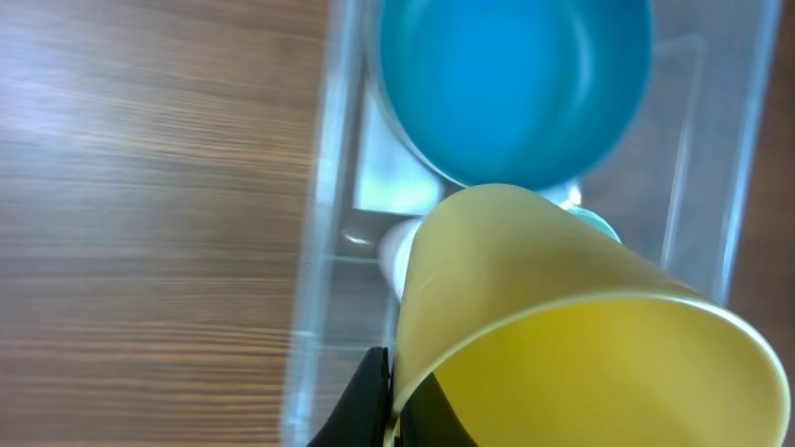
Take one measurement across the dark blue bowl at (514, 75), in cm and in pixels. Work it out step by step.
Actual span ≈ 20.1 cm
Edges: (384, 94), (641, 94)
Apparent span = 641 − 384 = 257 px
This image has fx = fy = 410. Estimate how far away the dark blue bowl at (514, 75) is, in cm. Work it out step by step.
Depth = focal length × actual span ÷ apparent span = 410 × 20.1 ÷ 257 = 32.1 cm
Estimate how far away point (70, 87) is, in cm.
27.0
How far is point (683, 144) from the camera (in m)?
0.417
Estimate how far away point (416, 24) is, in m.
0.318
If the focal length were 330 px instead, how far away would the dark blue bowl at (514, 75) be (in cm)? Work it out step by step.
Depth = focal length × actual span ÷ apparent span = 330 × 20.1 ÷ 257 = 25.8 cm
